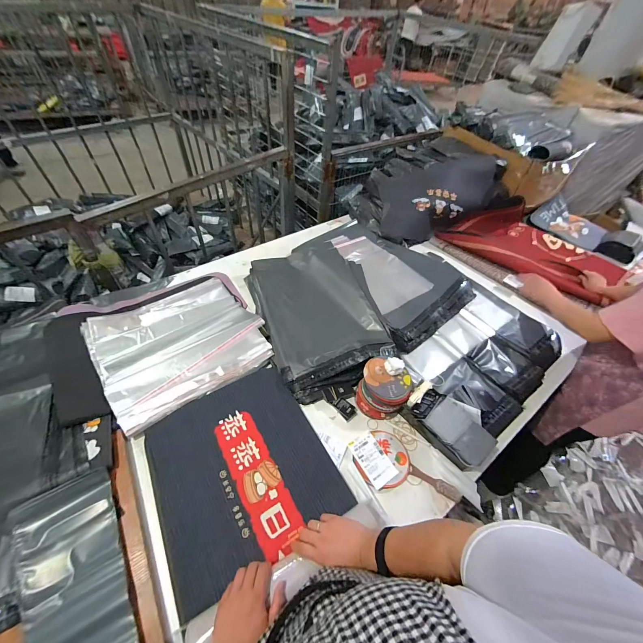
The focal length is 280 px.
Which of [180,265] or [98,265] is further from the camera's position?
[180,265]

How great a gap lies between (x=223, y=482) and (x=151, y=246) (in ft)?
6.151

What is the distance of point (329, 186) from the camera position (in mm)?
1734

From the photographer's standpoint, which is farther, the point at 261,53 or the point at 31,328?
the point at 261,53

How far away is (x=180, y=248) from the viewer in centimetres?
188.5

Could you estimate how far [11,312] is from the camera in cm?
158.4

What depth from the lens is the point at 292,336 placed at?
93.8 cm

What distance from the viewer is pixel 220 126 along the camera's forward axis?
6.221 feet

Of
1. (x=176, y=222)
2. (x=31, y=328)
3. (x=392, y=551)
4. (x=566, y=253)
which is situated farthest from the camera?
(x=176, y=222)

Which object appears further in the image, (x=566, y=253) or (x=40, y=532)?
(x=566, y=253)

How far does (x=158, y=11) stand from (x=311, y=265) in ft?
5.832

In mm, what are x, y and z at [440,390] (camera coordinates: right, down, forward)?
(385, 224, 913)

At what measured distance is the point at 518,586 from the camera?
24.4 cm

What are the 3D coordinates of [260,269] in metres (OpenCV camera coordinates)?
(-0.243, -0.209, 1.132)

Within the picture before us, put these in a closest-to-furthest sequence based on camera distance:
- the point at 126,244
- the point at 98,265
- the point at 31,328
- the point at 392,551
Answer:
the point at 392,551 < the point at 31,328 < the point at 98,265 < the point at 126,244

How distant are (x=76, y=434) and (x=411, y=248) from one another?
4.650 ft

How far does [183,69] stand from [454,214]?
6.200 feet

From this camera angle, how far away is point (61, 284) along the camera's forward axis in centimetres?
162.0

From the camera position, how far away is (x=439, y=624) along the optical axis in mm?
225

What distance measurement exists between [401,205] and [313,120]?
1251 mm

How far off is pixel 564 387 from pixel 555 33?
2307 mm

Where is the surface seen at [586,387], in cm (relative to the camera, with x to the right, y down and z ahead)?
(90.7, 22.5, 96.7)

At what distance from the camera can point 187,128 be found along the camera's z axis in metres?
2.129
